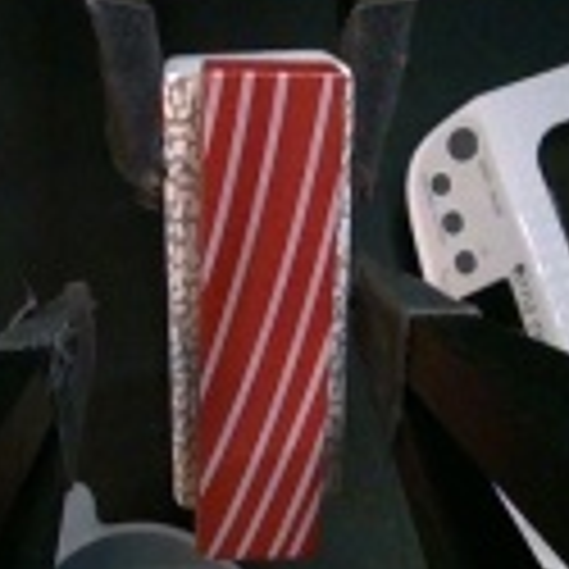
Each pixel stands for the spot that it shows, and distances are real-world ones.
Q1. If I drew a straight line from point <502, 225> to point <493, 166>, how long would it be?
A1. 2.2 cm

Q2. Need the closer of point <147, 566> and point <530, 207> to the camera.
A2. Point <147, 566>

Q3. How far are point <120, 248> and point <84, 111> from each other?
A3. 7.3 cm

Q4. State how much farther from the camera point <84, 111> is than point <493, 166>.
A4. 6.5 cm

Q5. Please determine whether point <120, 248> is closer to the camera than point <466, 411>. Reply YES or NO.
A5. NO

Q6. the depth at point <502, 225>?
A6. 32.3 cm

